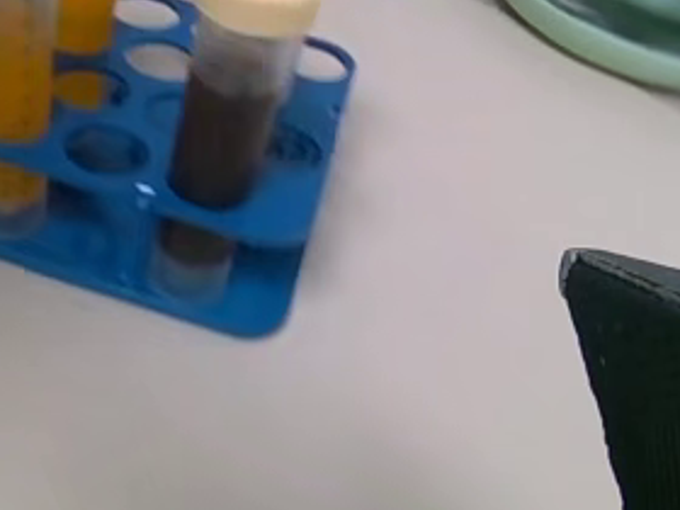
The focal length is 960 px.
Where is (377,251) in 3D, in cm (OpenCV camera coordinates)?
(1.3, -0.2, 36.8)

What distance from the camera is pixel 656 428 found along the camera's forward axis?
90 millimetres

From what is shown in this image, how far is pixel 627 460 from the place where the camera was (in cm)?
9.6

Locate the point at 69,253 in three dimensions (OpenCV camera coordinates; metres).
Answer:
(-0.089, 0.000, 0.306)

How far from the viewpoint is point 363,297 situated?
34.8 cm

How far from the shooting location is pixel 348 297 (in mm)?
347

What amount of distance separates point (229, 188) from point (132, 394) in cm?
7.2

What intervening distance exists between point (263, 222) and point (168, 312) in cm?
5.2

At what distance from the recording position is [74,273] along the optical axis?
1.004 feet

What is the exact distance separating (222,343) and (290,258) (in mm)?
40

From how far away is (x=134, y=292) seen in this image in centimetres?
30.7

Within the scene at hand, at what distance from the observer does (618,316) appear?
9.8cm

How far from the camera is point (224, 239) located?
0.29 m

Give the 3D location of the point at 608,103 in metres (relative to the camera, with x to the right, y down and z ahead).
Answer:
(0.132, -0.077, 0.511)

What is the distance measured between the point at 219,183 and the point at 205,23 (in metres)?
0.05

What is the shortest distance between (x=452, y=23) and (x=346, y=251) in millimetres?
220

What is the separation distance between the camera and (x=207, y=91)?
25.1 cm
